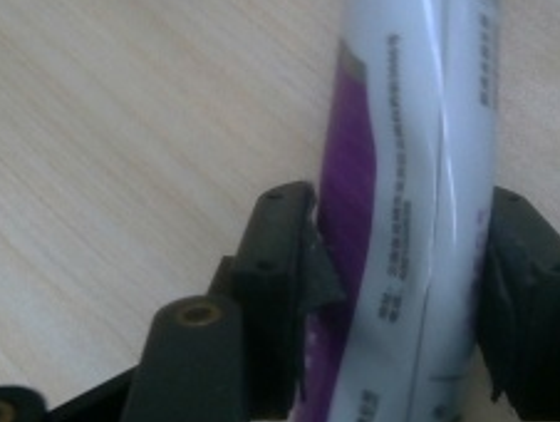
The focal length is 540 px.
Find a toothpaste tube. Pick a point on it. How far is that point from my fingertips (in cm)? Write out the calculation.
Where the fingertips would meet: at (378, 219), depth ≈ 11.2 cm
Toothpaste tube: at (407, 160), depth ≈ 7.6 cm
Forward = object depth - fingertip depth = 7.6 - 11.2 = -3.6 cm
Right of the fingertips ≈ 0.1 cm
Down from the fingertips ≈ -1.1 cm
Straight-line distance = sqrt(forward^2 + right^2 + down^2) = sqrt((-3.6)^2 + 0.1^2 + (-1.1)^2) = 3.8 cm
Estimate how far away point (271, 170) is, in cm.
12.3
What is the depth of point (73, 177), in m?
0.13
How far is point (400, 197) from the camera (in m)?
0.08
